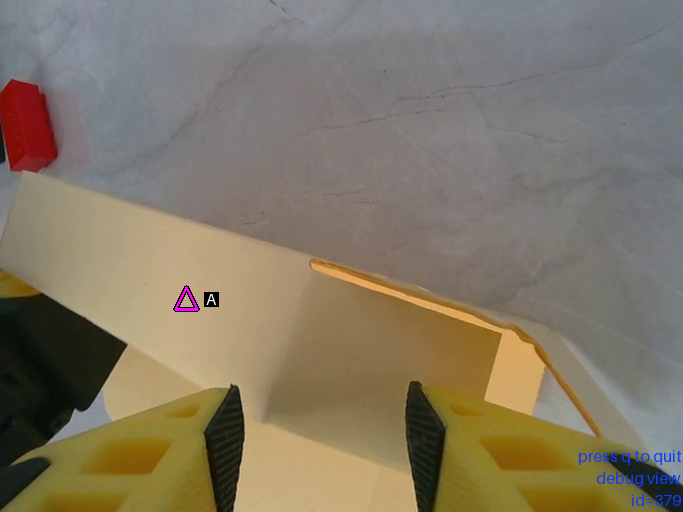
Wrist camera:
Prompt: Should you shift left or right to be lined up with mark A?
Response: left

